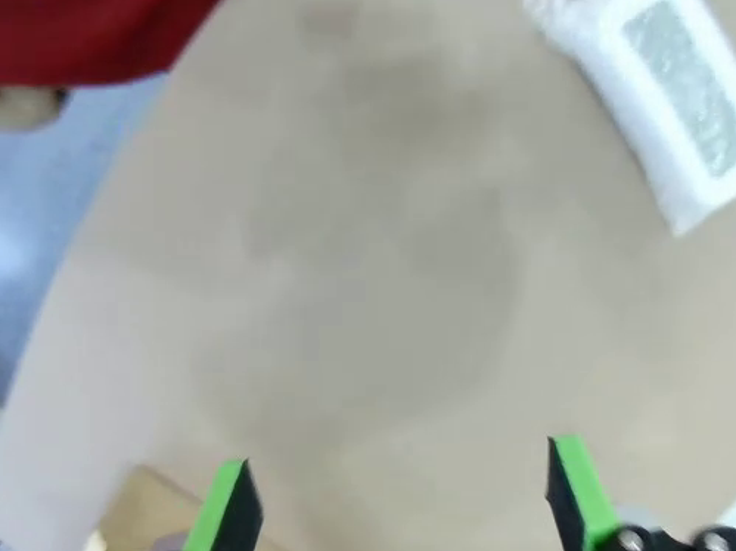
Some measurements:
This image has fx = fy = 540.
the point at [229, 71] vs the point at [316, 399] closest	point at [229, 71]
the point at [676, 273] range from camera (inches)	13.4
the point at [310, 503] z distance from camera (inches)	16.1
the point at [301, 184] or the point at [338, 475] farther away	point at [338, 475]
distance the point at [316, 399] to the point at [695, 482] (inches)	13.3
